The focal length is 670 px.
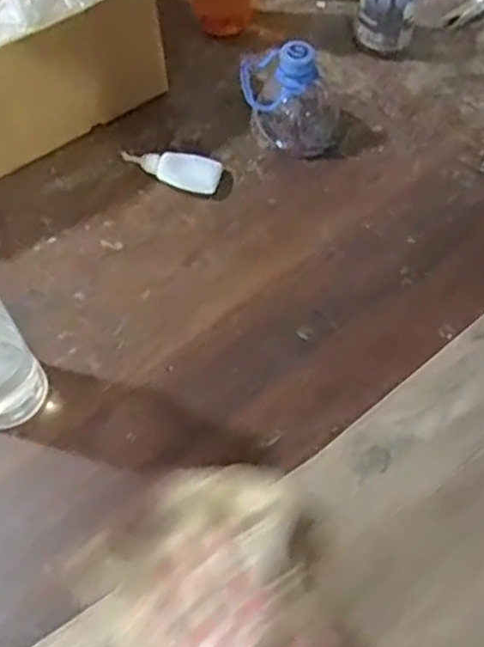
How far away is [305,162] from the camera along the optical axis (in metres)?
0.67

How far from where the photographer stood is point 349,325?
56.3 centimetres

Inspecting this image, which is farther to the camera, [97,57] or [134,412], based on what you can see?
[97,57]

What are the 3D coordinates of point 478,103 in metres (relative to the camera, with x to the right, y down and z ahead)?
(0.247, -0.226, 0.703)

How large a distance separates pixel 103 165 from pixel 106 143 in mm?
28

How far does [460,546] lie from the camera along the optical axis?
42.6 centimetres

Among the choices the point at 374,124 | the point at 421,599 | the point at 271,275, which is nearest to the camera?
the point at 421,599

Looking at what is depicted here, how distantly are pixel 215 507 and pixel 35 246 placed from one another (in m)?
0.31

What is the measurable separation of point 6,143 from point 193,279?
20.5 cm

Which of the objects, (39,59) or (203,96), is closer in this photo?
(39,59)

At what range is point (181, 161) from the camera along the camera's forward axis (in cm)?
64.7

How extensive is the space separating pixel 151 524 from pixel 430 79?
1.782ft

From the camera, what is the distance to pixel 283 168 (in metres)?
0.66

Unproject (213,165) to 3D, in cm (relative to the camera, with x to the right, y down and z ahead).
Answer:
(-2.5, -14.5, 64.8)

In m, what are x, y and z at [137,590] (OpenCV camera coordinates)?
(-0.063, 0.163, 0.399)

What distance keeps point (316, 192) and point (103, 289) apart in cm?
22.1

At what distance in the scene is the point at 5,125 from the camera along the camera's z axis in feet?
2.01

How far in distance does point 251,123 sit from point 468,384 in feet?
1.11

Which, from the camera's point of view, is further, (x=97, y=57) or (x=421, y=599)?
(x=97, y=57)

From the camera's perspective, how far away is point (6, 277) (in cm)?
59.3

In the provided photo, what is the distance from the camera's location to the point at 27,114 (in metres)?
0.63

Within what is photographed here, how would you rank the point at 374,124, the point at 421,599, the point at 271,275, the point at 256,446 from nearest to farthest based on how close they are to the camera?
the point at 421,599
the point at 256,446
the point at 271,275
the point at 374,124

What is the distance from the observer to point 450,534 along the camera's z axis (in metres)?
0.43
